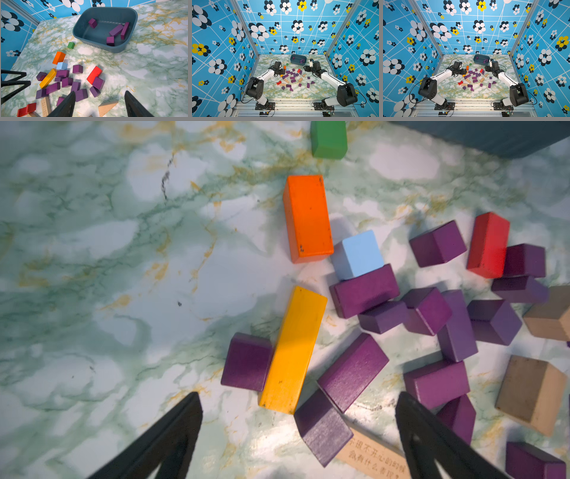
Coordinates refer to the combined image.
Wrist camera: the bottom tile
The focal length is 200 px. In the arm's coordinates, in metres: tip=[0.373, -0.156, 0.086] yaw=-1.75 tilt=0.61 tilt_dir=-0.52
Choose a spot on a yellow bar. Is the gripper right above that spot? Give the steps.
Yellow bar: pixel (292, 350)
Going straight down, the gripper lands at: (277, 366)
Offset right in the picture: about 0.013 m
Offset up in the picture: about 0.012 m
Picture right, in the arm's axes = (cos(yaw), sin(yaw)) = (cos(-1.75), sin(-1.75)) = (-0.178, -0.984)
Picture up, in the arm's axes = (-sin(yaw), cos(yaw)) = (0.984, -0.178)
Move = offset right * picture right + offset up * picture up = 0.013 * (-0.178, -0.984) + 0.012 * (0.984, -0.178) = (0.009, -0.015) m
New position = tip + move = (0.373, -0.156) + (0.009, -0.015) = (0.382, -0.171) m
Length of the move = sqrt(0.009^2 + (-0.015)^2) = 0.017 m
Lined up (within 0.02 m)? 0.017 < 0.02, so yes
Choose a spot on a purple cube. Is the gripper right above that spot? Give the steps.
Purple cube: pixel (246, 360)
Going straight down, the gripper lands at: (277, 366)
Offset right in the picture: about -0.023 m
Offset up in the picture: about 0.008 m
Picture right, in the arm's axes = (cos(yaw), sin(yaw)) = (cos(-1.75), sin(-1.75)) = (-0.178, -0.984)
Picture up, in the arm's axes = (-sin(yaw), cos(yaw)) = (0.984, -0.178)
Move = offset right * picture right + offset up * picture up = -0.023 * (-0.178, -0.984) + 0.008 * (0.984, -0.178) = (0.012, 0.021) m
New position = tip + move = (0.373, -0.156) + (0.012, 0.021) = (0.385, -0.135) m
Length of the move = sqrt(0.012^2 + 0.021^2) = 0.024 m
Lined up (within 0.02 m)? 0.024 >= 0.02, so no
